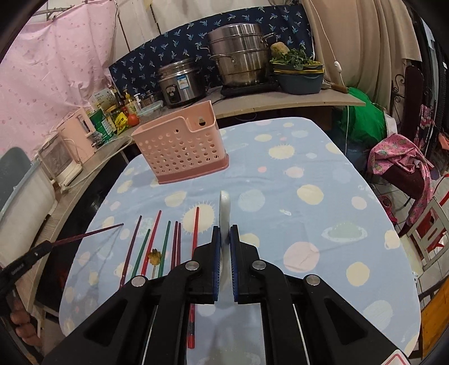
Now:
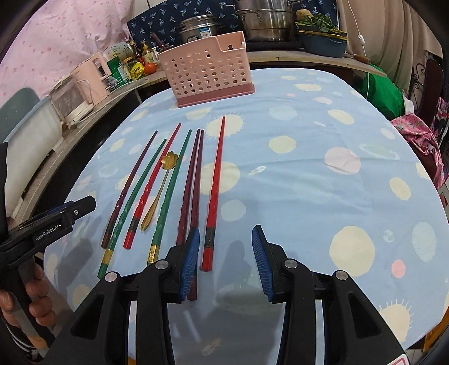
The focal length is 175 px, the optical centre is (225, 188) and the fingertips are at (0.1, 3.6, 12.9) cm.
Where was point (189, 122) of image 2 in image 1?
[168, 209]
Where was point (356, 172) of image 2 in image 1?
[312, 268]
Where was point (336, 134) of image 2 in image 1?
[300, 223]
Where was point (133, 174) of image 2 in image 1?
[127, 264]
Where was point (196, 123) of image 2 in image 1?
[174, 211]
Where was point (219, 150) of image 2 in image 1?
[194, 251]
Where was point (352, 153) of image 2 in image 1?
[312, 247]
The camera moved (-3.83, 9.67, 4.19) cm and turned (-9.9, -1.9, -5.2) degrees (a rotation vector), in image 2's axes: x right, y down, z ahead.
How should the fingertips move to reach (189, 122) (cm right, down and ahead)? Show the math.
Same point in image 1: (168, 209)
Lens distortion: too large to triangulate
Depth by eye ~ 30.3 cm
Right of the camera ~ -6.7 cm
Down from the camera ~ -12.4 cm
From the fingertips = (right, down, depth) - fingertips = (-6.7, -12.4, 30.3) - (0.1, 3.6, 12.9) = (-6.8, -16.0, 17.4) cm
Would the fingertips close on that exact spot? no
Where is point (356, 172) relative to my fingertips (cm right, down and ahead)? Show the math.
Same point in image 1: (312, 268)
Lens distortion: too large to triangulate
Depth by eye ~ 15.5 cm
Right of the camera ~ 14.7 cm
Down from the camera ~ -1.8 cm
From the fingertips = (right, down, depth) - fingertips = (14.7, -1.8, 15.5) - (0.1, 3.6, 12.9) = (14.6, -5.4, 2.6) cm
Would the fingertips close on that exact spot? no
